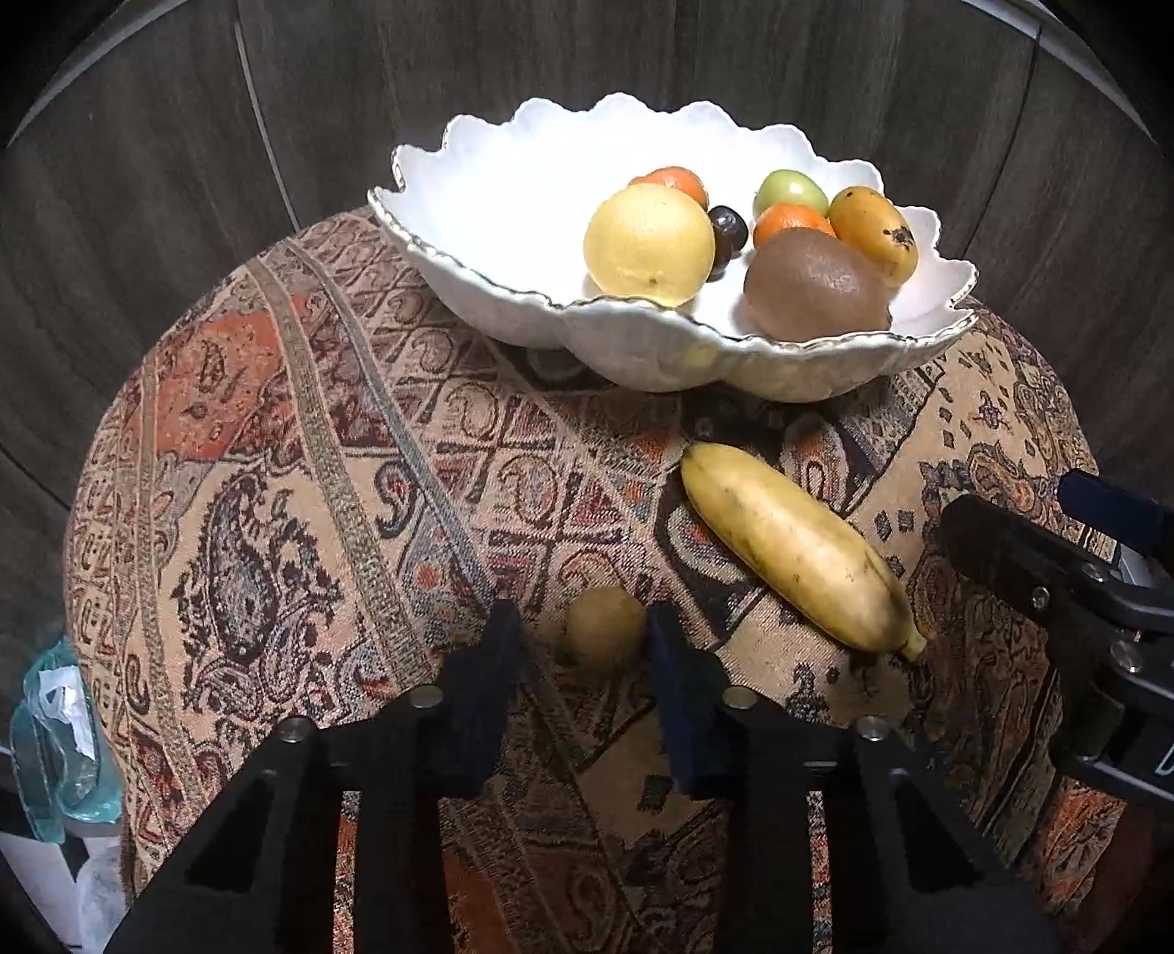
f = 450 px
Q: Is the list [the banana, the small yellow-green fruit at (606, 632)] already sorted by image x from smallest to largest, with x growing rightward?
A: no
Q: If I tell someone standing where the camera is to look left of the small yellow-green fruit at (606, 632) to find the banana, is that correct advice?
A: no
